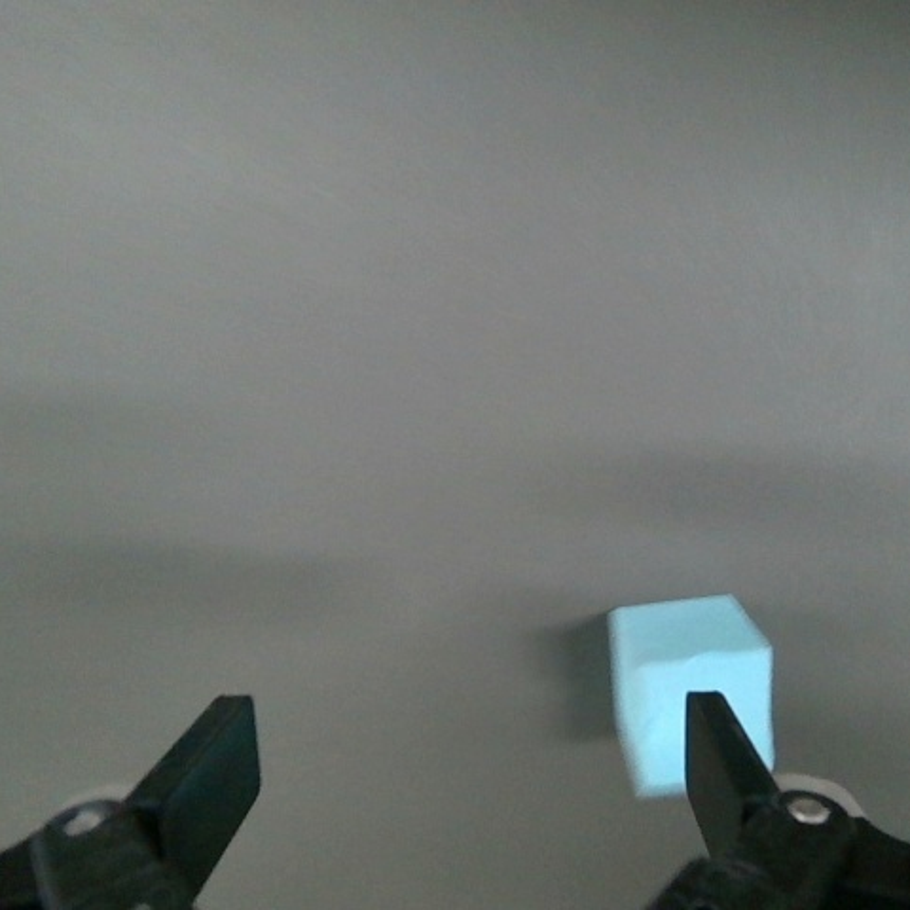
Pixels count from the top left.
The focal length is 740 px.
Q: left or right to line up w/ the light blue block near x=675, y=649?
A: right
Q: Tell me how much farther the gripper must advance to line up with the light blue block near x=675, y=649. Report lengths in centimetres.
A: 15.4 centimetres
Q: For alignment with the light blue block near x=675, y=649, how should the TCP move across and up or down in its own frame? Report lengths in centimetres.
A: right by 7.8 centimetres / down by 3.3 centimetres
